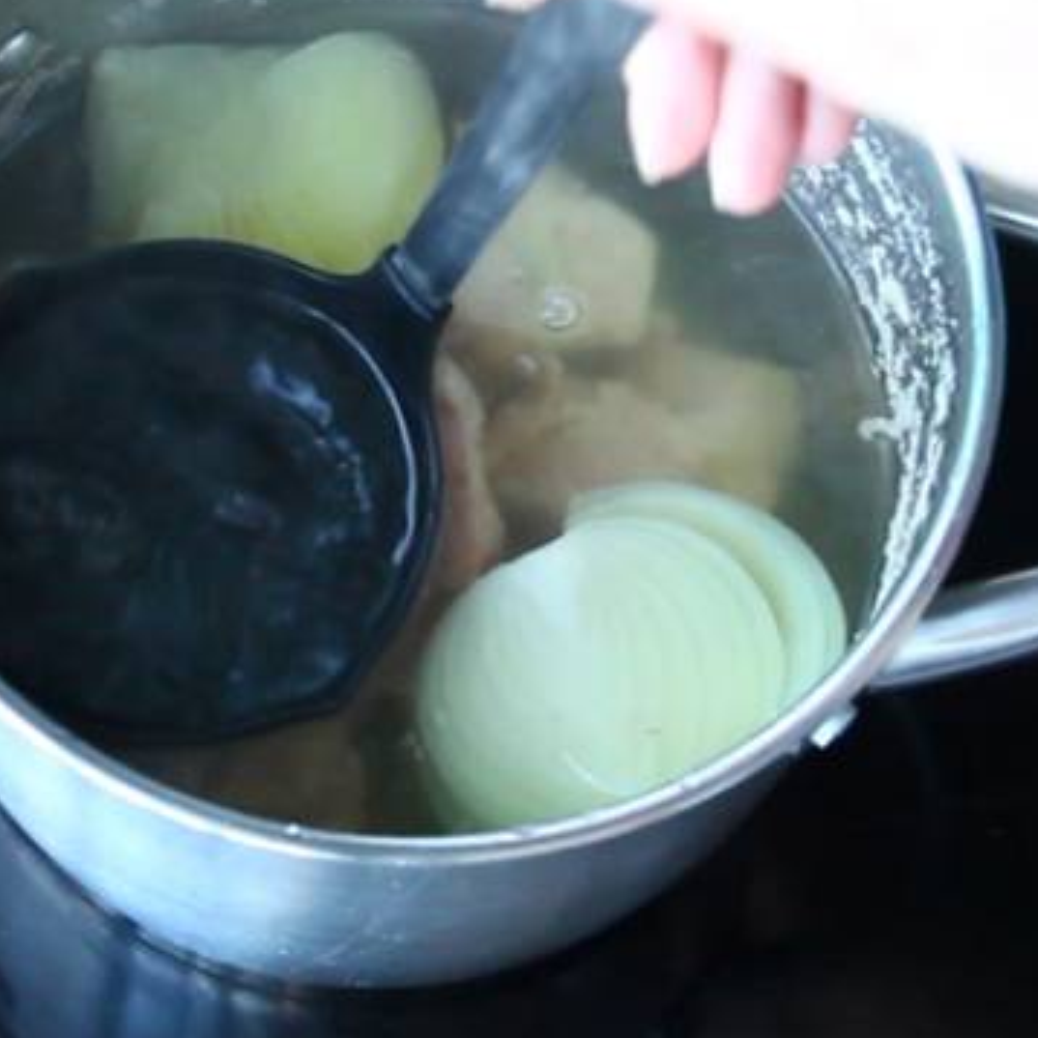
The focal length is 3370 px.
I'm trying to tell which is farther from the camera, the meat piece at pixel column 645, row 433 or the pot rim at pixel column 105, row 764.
meat piece
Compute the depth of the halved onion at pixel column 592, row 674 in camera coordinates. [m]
0.650
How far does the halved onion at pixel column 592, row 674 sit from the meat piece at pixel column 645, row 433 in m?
0.079
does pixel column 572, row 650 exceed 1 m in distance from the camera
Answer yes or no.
No
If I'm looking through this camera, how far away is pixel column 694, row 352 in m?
0.733
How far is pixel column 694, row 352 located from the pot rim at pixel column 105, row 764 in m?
0.220
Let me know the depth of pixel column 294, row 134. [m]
0.715
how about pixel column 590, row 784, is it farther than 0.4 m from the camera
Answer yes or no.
Yes
